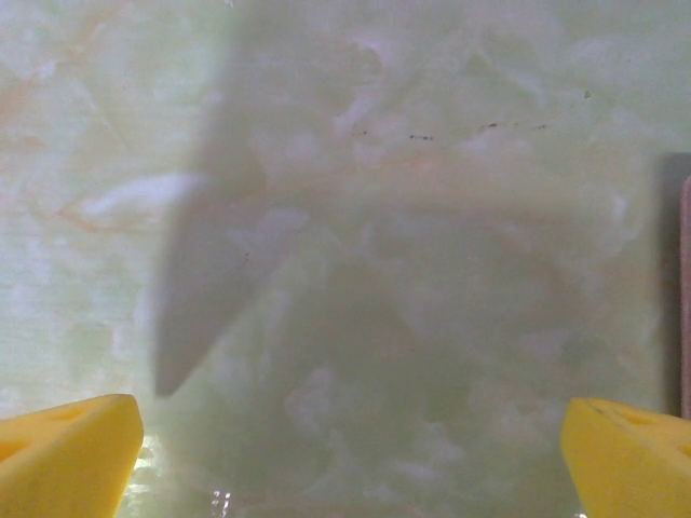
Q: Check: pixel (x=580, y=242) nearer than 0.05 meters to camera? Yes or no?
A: no
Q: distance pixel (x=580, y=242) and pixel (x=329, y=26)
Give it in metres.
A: Around 0.079 meters.
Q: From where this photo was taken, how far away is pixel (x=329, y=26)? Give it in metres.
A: I'd say 0.101 meters.
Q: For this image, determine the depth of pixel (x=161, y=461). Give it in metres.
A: Looks like 0.099 meters.
